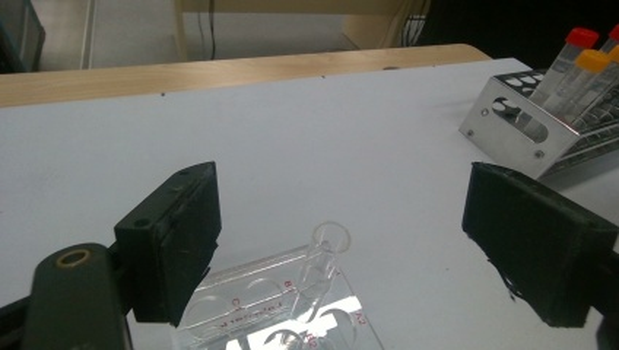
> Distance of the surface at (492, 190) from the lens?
90 millimetres.
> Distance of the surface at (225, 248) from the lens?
228 millimetres.
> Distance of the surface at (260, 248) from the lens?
232 millimetres.
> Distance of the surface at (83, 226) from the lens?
223 millimetres.
